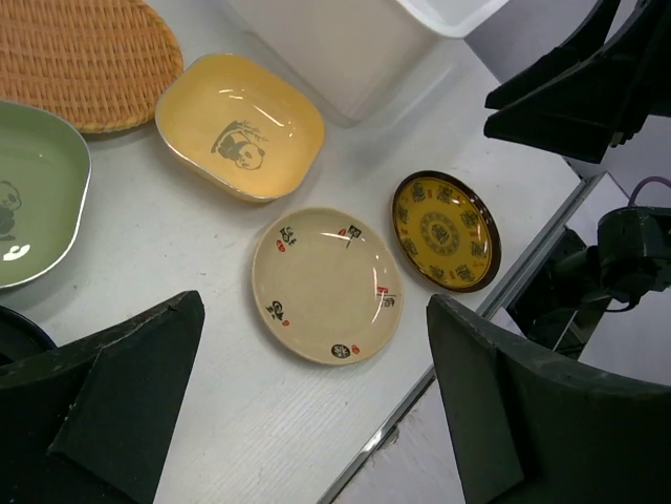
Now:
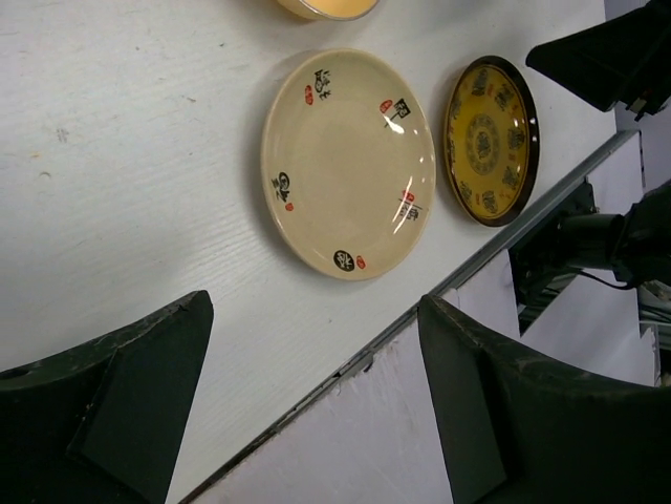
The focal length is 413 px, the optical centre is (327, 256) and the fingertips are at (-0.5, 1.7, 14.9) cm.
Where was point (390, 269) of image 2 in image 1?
[381, 348]
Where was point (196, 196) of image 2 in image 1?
[218, 332]
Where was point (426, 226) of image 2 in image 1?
[402, 306]
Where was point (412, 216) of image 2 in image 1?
[390, 304]
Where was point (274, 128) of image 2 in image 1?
[258, 274]
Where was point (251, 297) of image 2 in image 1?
[273, 396]
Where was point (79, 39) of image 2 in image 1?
[133, 262]
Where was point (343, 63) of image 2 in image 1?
[299, 218]
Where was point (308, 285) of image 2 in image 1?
[318, 378]
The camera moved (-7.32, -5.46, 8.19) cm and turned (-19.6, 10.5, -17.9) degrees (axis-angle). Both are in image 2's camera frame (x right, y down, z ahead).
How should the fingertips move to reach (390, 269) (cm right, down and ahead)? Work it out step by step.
Match in image 1: (381, 348)
Lens distortion: small
Corrected for the turn = (381, 348) rotated by (19.6, -10.5, 17.9) degrees = (297, 207)
Disparity in x = 297 - 390 = -93 px
Pixels from centre = 297 - 327 = -30 px
Depth = (focal length * move right - pixels from centre * move ahead) / disparity = (413 * (-7.32) - (-30) * 8.19) / (-93) = (-3023.16 - (-245.7)) / (-93) = -2777.46 / (-93) = 29.9 cm
Right of the camera = (x - centre x) * depth / focal length = (390 - 327) * 29.9 / 413 = 4.6 cm
Down from the camera = (y - centre y) * depth / focal length = (269 - 256) * 29.9 / 413 = 0.9 cm
From the fingertips = (right, down, depth) - fingertips = (4.6, 0.9, 29.9) - (-0.5, 1.7, 14.9) = (5.1, -0.8, 15.0) cm
Between the fingers? no
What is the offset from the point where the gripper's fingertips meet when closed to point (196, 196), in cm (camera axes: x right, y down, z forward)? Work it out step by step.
Match in image 1: (218, 332)
Lens distortion: small
Corrected for the turn = (218, 332) rotated by (19.6, -10.5, 17.9) degrees = (134, 138)
Disparity in x = 134 - 196 = -62 px
Pixels from centre = 134 - 327 = -193 px
Depth = (focal length * move right - pixels from centre * move ahead) / disparity = (413 * (-7.32) - (-193) * 8.19) / (-62) = (-3023.16 - (-1580.67)) / (-62) = -1442.49 / (-62) = 23.3 cm
Right of the camera = (x - centre x) * depth / focal length = (196 - 327) * 23.3 / 413 = -7.4 cm
Down from the camera = (y - centre y) * depth / focal length = (196 - 256) * 23.3 / 413 = -3.4 cm
From the fingertips = (right, down, depth) - fingertips = (-7.4, -3.4, 23.3) - (-0.5, 1.7, 14.9) = (-6.9, -5.1, 8.4) cm
Between the fingers? no
